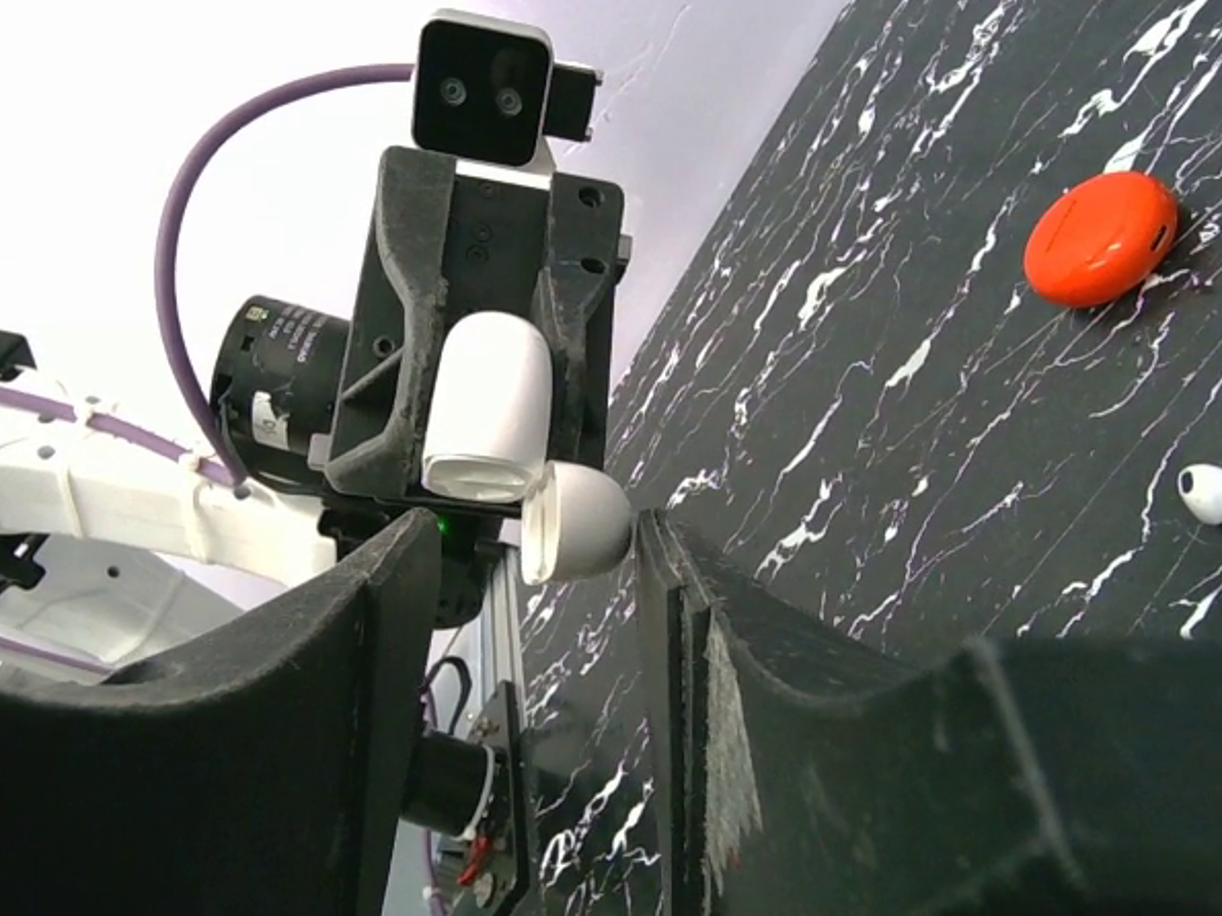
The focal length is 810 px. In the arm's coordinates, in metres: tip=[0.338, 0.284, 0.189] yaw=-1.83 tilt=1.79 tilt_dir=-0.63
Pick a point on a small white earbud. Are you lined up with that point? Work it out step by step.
Small white earbud: pixel (1206, 485)
Where the gripper would land if it went straight down: (536, 521)
Offset right in the picture ≈ 0.072 m
Offset up in the picture ≈ 0.049 m
Picture right, in the arm's axes = (cos(yaw), sin(yaw)) = (cos(-1.83), sin(-1.83)) = (-0.256, -0.967)
Picture up, in the arm's axes = (-sin(yaw), cos(yaw)) = (0.967, -0.256)
Move = offset right * picture right + offset up * picture up = 0.072 * (-0.256, -0.967) + 0.049 * (0.967, -0.256) = (0.029, -0.082) m
Target = tip + move = (0.338, 0.284) + (0.029, -0.082) = (0.367, 0.202) m
Length of the move = sqrt(0.029^2 + (-0.082)^2) = 0.087 m
Lined up (within 0.02 m)? 0.087 >= 0.02, so no
